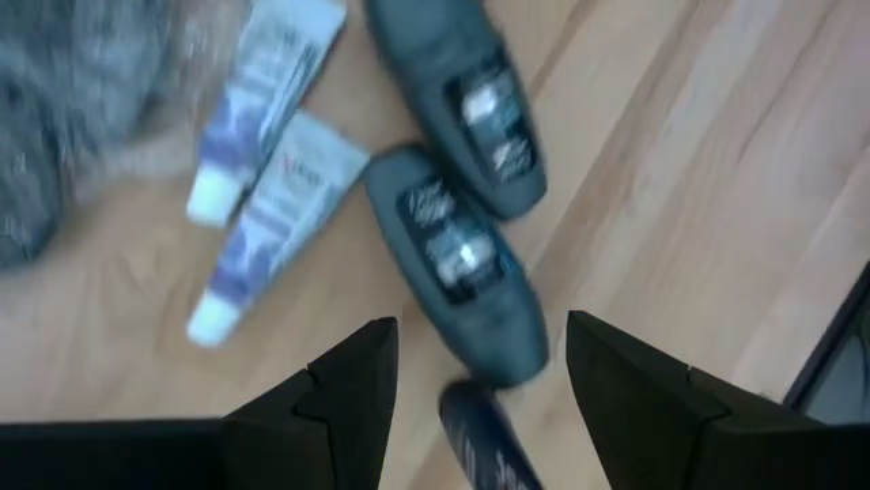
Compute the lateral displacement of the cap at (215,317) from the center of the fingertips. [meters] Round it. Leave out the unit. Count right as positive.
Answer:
-0.10
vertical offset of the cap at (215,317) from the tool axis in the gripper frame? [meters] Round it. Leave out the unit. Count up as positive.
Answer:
-0.03
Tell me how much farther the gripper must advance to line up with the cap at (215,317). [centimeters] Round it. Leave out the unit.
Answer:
5
